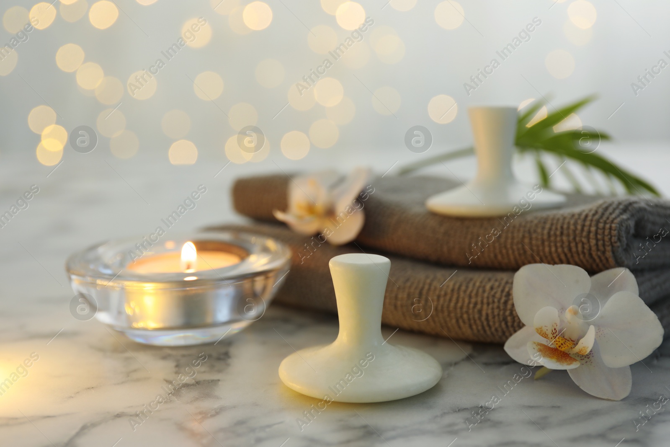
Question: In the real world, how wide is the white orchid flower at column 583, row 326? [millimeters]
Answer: 56 millimeters.

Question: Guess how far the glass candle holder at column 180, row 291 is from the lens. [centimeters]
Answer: 37.0 centimeters.

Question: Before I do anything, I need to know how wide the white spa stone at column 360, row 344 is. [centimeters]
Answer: 5.6 centimeters.

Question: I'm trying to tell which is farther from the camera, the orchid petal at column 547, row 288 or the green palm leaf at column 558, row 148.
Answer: The green palm leaf.

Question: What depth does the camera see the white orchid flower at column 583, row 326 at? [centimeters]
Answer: 34.1 centimeters.

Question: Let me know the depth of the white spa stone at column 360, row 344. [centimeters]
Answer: 34.6 centimeters.

